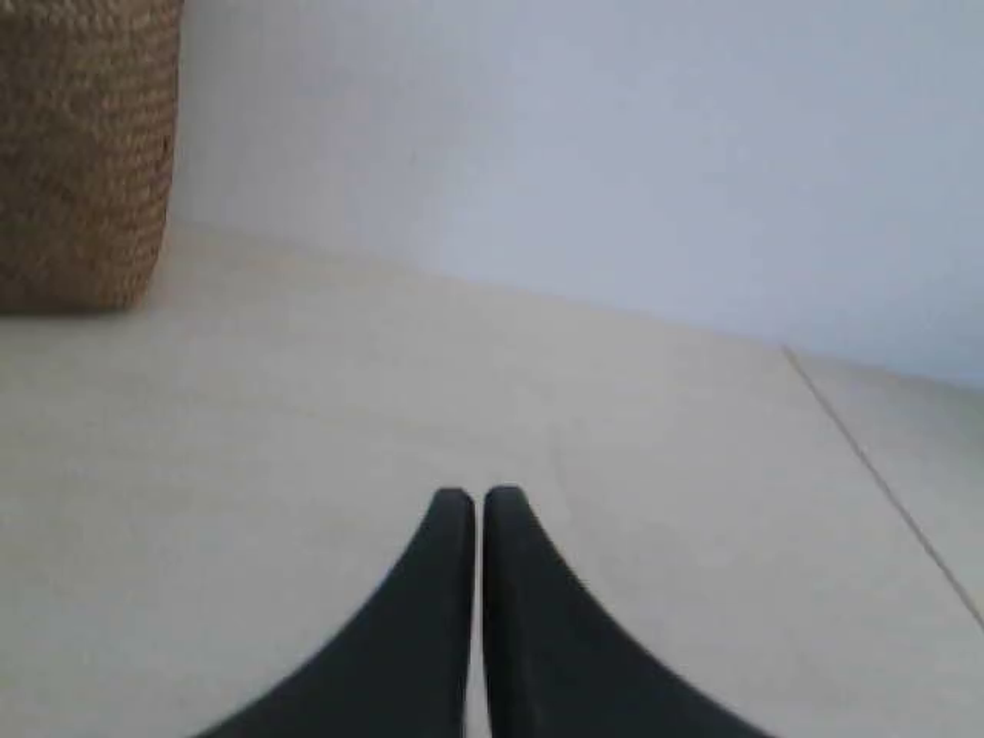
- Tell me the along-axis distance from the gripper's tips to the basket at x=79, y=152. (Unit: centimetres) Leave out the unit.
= 36.0
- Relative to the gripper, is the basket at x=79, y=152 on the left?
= Yes.
